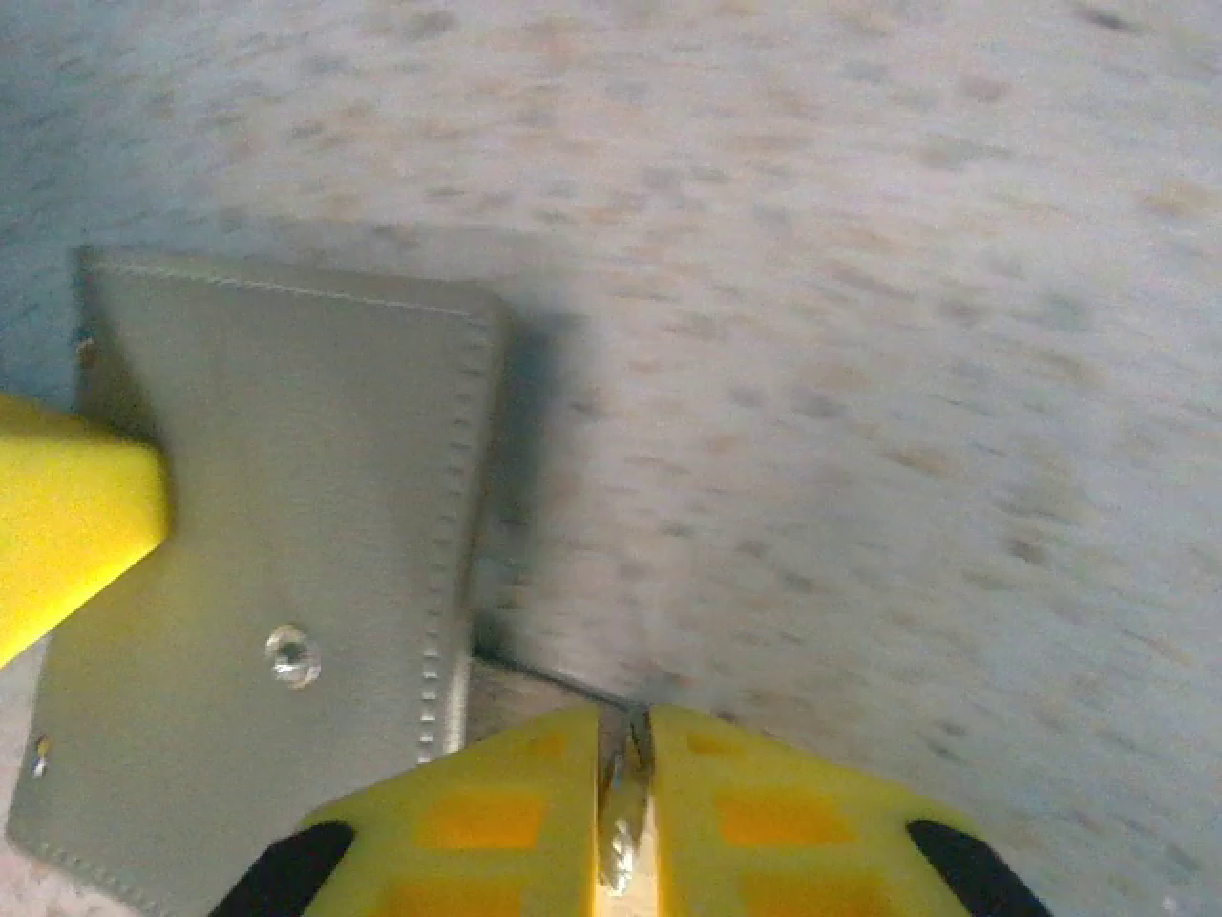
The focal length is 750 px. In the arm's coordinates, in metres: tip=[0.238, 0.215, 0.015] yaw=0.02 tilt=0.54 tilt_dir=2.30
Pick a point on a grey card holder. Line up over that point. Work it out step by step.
Grey card holder: pixel (316, 402)
Going straight down, the gripper lands at: (627, 741)
Offset right in the picture ≈ -0.041 m
Offset up in the picture ≈ 0.044 m
Picture right, in the arm's axes = (cos(yaw), sin(yaw)) = (cos(0.02), sin(0.02)) = (1.000, 0.020)
Picture up, in the arm's axes = (-sin(yaw), cos(yaw)) = (-0.020, 1.000)
Move = offset right · picture right + offset up · picture up = -0.041 · (1.000, 0.020) + 0.044 · (-0.020, 1.000) = (-0.042, 0.043) m
Goal = tip + move = (0.238, 0.215) + (-0.042, 0.043) = (0.196, 0.258) m
Length of the move = √((-0.042)² + 0.043²) = 0.060 m
Already lined up (within 0.02 m)? 0.060 ≥ 0.02, so no
